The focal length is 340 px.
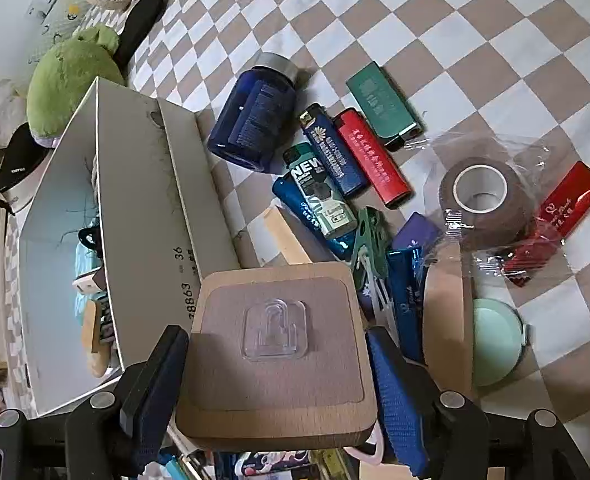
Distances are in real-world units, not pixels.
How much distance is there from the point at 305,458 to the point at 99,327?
251 mm

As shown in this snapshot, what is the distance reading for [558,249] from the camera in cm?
15.1

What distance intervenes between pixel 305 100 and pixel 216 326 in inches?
8.49

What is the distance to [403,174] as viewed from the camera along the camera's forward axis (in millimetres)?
217

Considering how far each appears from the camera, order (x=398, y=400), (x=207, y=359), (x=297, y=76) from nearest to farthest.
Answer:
(x=398, y=400) < (x=207, y=359) < (x=297, y=76)

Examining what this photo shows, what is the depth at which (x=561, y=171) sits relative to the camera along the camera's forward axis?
0.502ft

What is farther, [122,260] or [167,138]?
[167,138]

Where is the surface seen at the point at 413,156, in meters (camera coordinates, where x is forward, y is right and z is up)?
(0.213, 0.079, 0.055)

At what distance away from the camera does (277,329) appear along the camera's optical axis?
4.44 inches

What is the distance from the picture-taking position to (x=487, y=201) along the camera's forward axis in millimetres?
156

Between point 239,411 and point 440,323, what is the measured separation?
0.407 ft

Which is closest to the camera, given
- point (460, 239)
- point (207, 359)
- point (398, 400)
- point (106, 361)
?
point (398, 400)

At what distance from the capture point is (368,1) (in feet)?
0.794

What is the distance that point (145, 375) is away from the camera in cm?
8.4

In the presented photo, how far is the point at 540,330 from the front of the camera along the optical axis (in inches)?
6.04

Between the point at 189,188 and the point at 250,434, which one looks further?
the point at 189,188

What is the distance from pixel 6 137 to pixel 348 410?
1296 mm

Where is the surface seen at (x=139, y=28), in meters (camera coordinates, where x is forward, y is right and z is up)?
(0.449, -0.252, 0.353)

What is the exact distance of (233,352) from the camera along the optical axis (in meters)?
0.108

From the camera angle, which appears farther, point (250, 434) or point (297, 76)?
point (297, 76)

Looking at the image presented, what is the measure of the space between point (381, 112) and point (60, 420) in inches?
9.40

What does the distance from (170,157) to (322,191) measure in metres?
0.141

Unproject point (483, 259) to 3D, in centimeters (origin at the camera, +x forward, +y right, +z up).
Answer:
(16.4, 10.1, -1.0)
